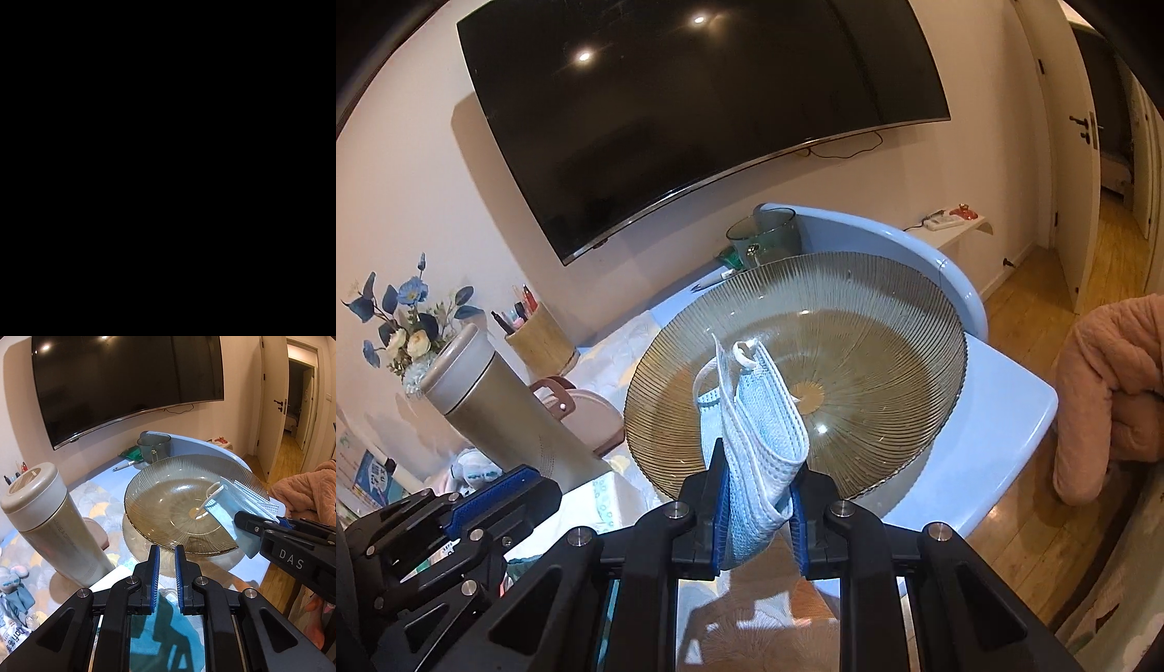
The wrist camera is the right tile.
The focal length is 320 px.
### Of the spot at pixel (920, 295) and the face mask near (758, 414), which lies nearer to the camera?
The nearer one is the face mask near (758, 414).

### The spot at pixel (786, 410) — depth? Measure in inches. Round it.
4 inches or so.

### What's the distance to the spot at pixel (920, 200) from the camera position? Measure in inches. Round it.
It's 30 inches away.

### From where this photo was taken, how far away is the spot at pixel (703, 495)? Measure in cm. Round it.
9 centimeters.

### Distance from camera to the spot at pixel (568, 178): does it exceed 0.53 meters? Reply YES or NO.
NO

